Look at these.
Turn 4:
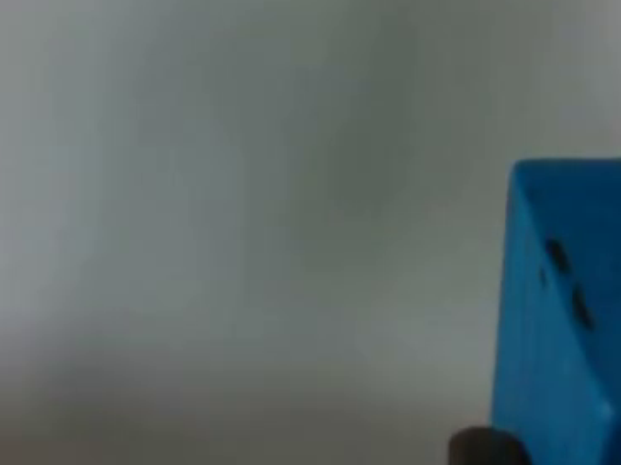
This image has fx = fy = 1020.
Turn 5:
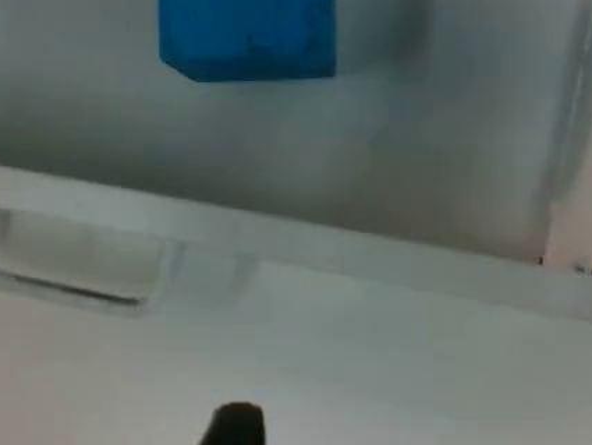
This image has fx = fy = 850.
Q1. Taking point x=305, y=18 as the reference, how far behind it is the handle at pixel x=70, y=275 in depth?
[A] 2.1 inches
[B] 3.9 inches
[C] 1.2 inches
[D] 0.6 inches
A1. A

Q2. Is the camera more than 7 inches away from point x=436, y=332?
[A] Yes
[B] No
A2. A

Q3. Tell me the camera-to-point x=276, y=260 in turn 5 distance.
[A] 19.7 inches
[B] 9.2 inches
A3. B

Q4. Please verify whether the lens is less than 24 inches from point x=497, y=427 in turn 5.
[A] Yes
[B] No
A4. A

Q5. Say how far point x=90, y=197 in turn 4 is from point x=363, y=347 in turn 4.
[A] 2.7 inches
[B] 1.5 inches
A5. A

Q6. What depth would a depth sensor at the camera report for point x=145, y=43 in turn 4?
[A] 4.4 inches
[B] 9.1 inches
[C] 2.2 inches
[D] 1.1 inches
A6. B

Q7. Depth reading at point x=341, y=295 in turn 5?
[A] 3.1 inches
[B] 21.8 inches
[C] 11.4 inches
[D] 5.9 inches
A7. C

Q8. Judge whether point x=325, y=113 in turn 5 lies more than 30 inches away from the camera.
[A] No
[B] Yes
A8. A

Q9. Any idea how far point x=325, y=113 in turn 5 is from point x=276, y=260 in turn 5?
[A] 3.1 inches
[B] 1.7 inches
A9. A

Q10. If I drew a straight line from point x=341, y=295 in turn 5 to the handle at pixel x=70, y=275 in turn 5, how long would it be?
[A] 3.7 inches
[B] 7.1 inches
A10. A

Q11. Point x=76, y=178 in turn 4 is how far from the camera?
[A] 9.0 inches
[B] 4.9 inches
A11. A

